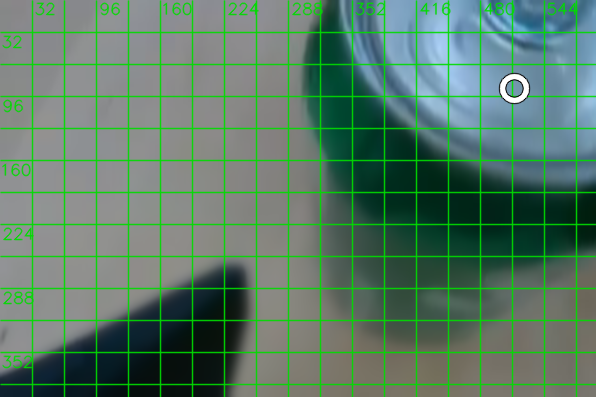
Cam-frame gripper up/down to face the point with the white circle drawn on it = up
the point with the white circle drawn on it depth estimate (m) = 0.097
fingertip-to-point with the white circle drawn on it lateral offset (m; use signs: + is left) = -0.010
